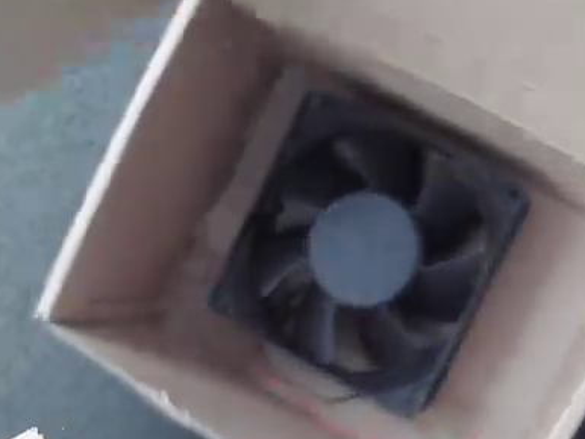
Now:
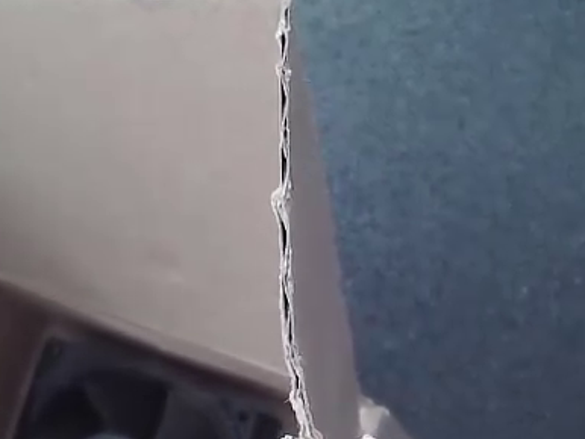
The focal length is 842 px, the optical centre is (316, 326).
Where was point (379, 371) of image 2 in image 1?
out of view
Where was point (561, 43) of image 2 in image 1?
out of view
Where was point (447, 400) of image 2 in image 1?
out of view
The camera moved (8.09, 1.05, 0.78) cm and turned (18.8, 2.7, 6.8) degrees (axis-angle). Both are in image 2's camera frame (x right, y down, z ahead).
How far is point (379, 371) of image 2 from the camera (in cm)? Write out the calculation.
Match in image 1: out of view, so can't triangulate
Depth ≈ 30.9 cm
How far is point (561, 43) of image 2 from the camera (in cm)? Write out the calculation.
Match in image 1: out of view, so can't triangulate
Depth ≈ 33.1 cm
